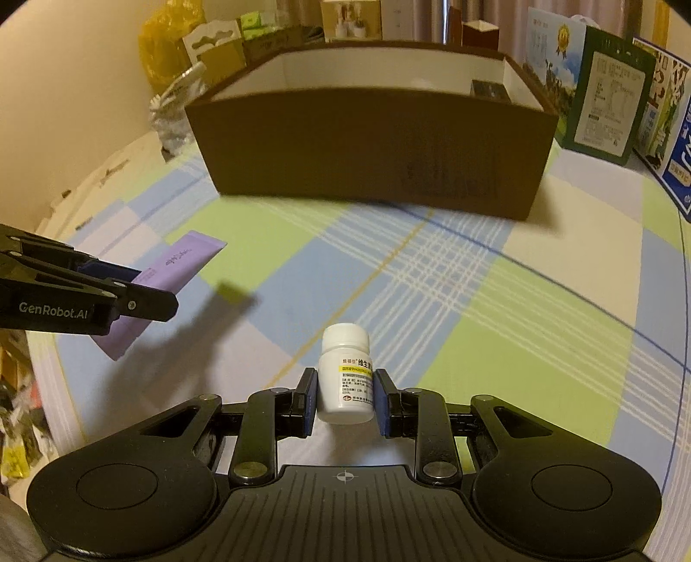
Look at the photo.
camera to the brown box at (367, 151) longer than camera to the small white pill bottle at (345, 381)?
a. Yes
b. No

a

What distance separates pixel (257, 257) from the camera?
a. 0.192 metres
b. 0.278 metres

b

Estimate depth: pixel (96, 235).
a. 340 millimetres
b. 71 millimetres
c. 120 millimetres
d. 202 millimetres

a

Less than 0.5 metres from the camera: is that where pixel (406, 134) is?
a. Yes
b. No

a

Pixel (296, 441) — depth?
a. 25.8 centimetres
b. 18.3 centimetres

b

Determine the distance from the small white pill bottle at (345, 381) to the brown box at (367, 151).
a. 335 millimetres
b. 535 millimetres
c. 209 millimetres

c

